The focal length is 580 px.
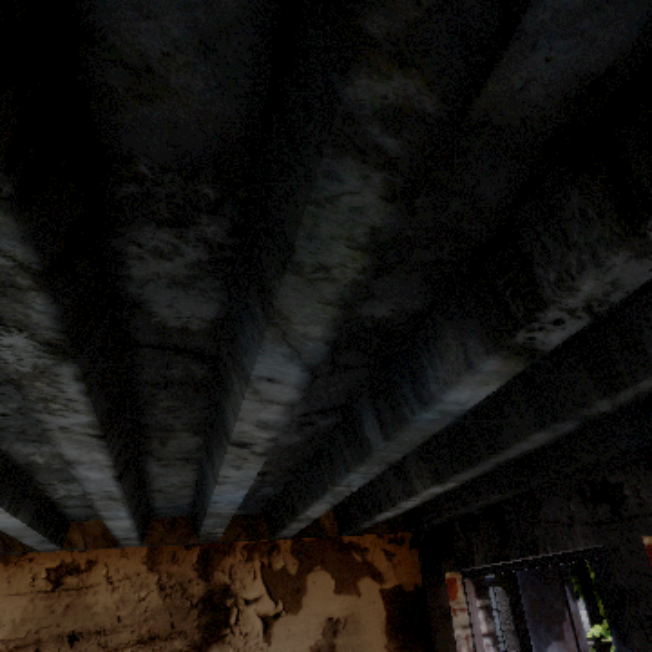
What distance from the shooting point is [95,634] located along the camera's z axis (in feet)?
12.6

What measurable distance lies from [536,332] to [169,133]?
848mm

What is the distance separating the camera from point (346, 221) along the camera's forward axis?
0.84 metres

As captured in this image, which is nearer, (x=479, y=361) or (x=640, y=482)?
(x=479, y=361)

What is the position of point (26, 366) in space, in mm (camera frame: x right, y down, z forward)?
(-627, 84, 1200)

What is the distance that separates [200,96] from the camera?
0.81m

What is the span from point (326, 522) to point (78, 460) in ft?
9.15

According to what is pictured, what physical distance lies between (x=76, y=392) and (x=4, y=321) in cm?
37

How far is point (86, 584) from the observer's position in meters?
3.95

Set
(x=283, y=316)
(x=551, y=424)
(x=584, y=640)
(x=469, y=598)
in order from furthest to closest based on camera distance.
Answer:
(x=584, y=640) > (x=469, y=598) > (x=551, y=424) > (x=283, y=316)

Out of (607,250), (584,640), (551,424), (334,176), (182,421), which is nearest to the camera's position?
(334,176)

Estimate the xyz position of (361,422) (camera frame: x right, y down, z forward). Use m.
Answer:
(0.13, 0.35, 2.13)

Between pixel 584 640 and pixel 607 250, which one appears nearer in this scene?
pixel 607 250

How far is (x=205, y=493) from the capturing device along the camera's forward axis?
285 centimetres

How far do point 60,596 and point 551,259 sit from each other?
405 centimetres

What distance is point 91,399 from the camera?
1413mm

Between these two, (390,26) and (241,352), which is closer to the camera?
(390,26)

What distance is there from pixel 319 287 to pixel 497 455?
1604 mm

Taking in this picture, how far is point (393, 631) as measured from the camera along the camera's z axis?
428 centimetres

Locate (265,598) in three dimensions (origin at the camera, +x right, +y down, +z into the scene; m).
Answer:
(-0.44, 1.94, 4.18)

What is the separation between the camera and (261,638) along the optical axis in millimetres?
4062

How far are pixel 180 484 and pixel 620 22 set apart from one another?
293cm

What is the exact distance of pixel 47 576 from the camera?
3.92m
